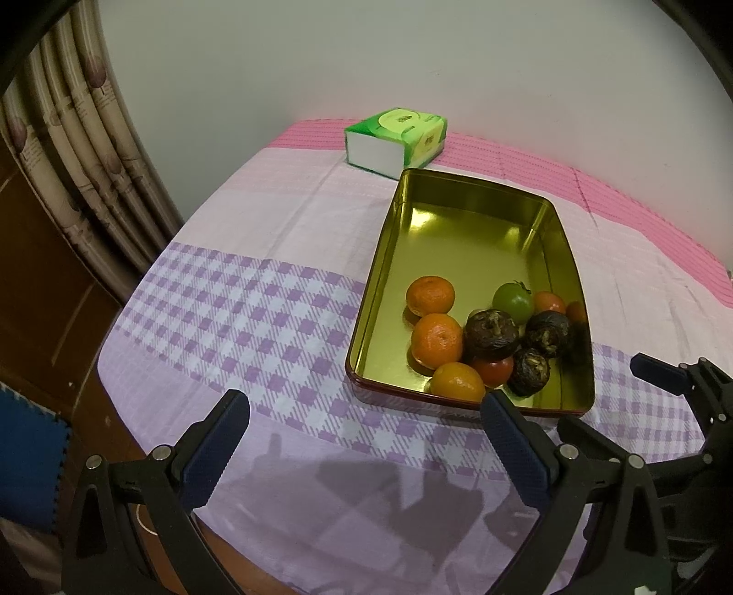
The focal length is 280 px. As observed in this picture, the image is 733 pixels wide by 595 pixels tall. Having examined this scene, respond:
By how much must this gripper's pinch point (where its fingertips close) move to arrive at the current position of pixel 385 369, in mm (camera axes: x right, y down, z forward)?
(16, 9, 80)

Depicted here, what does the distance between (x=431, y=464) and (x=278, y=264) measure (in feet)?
0.74

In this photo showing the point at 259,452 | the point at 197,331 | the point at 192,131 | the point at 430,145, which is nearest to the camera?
the point at 259,452

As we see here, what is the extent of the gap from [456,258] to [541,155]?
0.37 meters

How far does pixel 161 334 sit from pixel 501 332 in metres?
0.31

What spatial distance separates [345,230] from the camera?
29.3cm

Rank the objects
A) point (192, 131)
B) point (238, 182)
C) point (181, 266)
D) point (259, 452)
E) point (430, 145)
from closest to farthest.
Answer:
point (259, 452) < point (181, 266) < point (430, 145) < point (238, 182) < point (192, 131)

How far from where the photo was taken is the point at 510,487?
157mm

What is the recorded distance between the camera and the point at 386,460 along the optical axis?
178 millimetres

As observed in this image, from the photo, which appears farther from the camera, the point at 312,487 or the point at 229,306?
the point at 229,306

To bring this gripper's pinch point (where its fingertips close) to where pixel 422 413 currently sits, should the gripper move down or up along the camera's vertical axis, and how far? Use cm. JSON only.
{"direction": "down", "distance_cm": 3.9}

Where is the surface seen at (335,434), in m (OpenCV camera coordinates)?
(-0.021, 0.088, 0.189)

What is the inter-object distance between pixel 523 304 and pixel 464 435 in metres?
0.11

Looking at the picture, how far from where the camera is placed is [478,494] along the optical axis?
157 millimetres

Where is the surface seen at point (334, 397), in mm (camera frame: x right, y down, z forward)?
(-23, 64, 203)

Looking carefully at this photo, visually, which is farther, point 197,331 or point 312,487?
point 197,331

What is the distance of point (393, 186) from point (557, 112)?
36.1 centimetres

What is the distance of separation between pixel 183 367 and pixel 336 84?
544 mm

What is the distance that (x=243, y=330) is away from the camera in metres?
0.23

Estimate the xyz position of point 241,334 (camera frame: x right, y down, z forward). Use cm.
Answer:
(-10.9, 2.0, 23.3)

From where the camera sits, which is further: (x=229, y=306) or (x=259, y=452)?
(x=229, y=306)

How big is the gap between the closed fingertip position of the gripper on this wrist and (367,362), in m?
0.08

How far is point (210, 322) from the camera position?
0.793 ft

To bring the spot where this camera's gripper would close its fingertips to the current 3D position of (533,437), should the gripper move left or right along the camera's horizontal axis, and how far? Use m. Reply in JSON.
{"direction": "right", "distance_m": 0.053}

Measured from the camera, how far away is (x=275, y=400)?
201mm

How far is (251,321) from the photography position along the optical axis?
0.784 ft

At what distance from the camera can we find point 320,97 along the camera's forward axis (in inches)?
17.65
